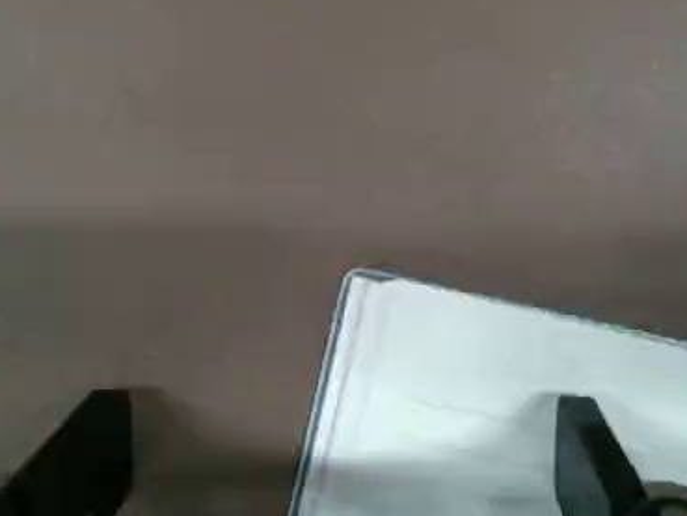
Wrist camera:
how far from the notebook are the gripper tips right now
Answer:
It's 2.6 cm.
